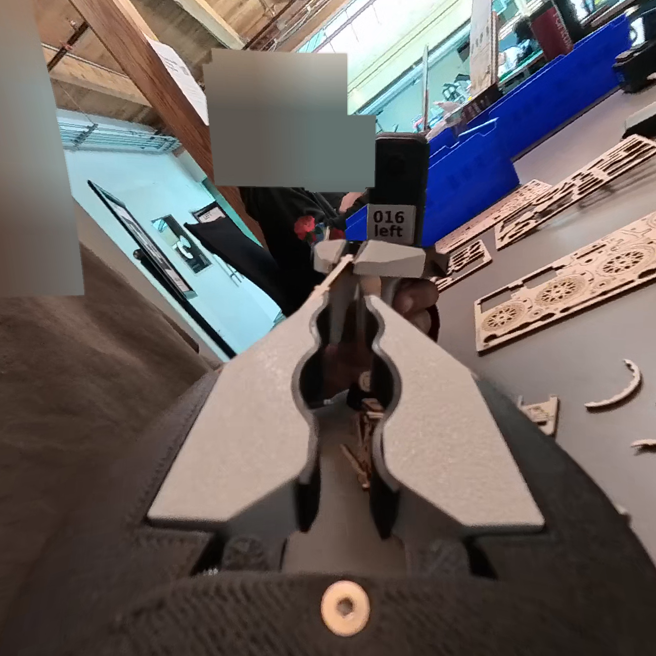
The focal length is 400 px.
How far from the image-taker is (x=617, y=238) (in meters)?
0.29

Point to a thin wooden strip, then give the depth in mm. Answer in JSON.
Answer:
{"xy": [337, 270], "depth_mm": 167}

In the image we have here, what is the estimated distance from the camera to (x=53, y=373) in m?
0.24

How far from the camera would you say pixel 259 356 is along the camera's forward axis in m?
0.10

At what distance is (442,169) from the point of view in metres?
0.60

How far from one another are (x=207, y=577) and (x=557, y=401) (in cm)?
20.4

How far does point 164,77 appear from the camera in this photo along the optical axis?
184.3 centimetres

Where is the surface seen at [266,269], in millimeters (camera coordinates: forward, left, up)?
(1376, 206, 198)

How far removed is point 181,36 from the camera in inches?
193.86

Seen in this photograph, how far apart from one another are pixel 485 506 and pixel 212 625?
0.04 meters

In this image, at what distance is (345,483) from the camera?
0.27 meters

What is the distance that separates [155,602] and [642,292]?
0.29m

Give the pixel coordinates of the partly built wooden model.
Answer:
(364, 439)

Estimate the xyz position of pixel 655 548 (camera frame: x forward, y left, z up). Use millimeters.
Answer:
(128, -110, -75)

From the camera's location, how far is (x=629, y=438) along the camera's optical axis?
0.541 feet

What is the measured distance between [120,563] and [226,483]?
18 mm
